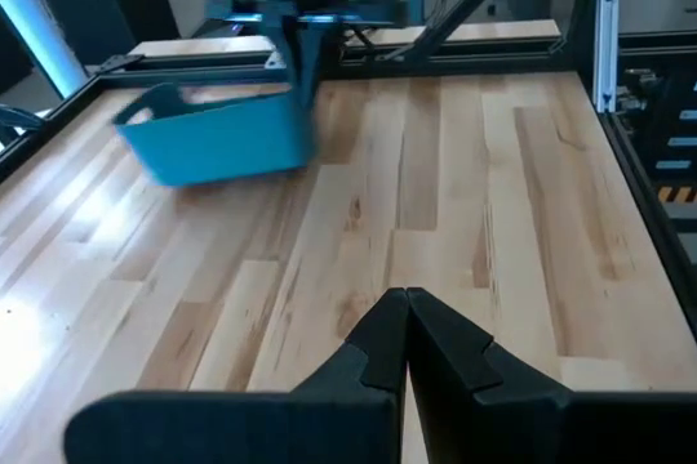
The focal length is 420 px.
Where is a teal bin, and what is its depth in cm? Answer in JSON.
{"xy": [216, 141], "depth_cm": 40.5}
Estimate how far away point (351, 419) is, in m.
0.04
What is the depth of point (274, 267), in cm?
37.8
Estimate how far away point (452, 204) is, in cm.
41.0
